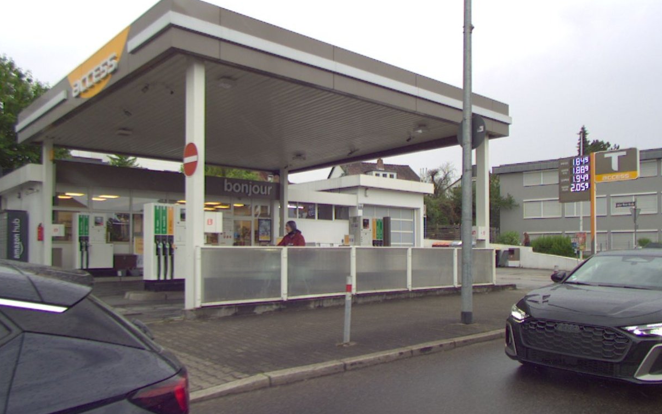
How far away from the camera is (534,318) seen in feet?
19.7

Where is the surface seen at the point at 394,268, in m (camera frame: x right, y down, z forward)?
(1.47, 1.37, 12.61)

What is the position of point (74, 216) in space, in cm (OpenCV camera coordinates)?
(-817, 31, 1700)

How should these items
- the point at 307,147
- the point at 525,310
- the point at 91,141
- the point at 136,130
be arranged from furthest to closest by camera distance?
1. the point at 307,147
2. the point at 91,141
3. the point at 136,130
4. the point at 525,310

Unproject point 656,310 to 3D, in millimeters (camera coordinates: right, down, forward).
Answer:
(3154, 974, 5394)

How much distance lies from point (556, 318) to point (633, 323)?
0.73 m

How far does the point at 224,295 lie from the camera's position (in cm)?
949

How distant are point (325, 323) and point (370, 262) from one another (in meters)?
3.61

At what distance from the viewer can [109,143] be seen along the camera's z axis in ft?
57.4

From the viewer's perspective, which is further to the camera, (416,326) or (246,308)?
(246,308)

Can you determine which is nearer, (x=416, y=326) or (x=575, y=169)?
(x=416, y=326)

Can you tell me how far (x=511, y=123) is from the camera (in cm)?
1617

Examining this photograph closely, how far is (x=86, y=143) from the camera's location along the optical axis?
17417mm

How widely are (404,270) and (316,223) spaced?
12.2m

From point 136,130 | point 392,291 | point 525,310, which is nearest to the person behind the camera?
point 525,310

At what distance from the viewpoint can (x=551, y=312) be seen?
5.95 m

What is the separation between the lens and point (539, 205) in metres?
55.6

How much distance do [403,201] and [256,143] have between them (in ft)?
39.1

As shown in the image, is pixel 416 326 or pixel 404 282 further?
pixel 404 282

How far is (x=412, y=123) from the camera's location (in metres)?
15.9

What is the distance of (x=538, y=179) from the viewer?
55.8m

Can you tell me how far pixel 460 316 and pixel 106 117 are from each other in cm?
1038

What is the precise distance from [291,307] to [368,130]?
307 inches
